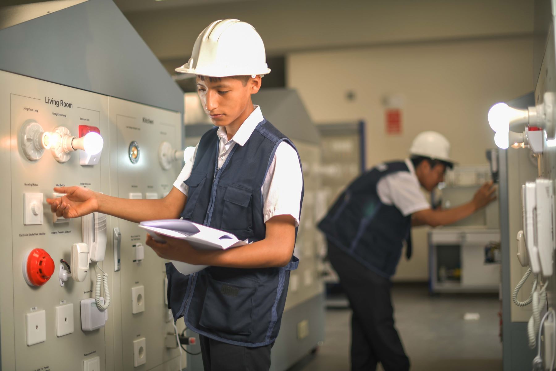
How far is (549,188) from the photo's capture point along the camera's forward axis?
3.90 ft

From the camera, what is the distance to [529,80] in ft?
6.45

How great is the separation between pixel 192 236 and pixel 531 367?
186 cm

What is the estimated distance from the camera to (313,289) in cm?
366

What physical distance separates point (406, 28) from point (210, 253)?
5.93 m

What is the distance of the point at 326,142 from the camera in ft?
20.3

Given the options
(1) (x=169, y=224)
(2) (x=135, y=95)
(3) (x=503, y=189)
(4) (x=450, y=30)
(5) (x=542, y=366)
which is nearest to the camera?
(1) (x=169, y=224)

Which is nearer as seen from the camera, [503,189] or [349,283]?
[503,189]

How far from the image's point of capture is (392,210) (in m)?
2.89

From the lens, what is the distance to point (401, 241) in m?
2.93

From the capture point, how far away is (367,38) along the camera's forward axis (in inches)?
259

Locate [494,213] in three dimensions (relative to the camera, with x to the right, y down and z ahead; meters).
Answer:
(1.38, 0.18, 3.28)

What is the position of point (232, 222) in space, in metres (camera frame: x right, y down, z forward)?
(-0.12, 0.10, 1.38)

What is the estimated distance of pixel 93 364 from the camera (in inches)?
64.6

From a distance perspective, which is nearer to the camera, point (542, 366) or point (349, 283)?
point (542, 366)

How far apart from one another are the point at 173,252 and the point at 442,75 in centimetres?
629

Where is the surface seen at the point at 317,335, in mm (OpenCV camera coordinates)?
(283, 1086, 3725)

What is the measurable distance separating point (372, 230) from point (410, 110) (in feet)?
14.6

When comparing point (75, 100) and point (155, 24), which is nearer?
point (75, 100)

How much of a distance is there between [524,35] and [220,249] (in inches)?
48.2

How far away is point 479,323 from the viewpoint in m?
4.65

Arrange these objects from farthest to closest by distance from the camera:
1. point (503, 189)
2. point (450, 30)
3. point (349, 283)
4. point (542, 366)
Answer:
point (450, 30), point (349, 283), point (503, 189), point (542, 366)

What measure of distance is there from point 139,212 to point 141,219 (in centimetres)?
2
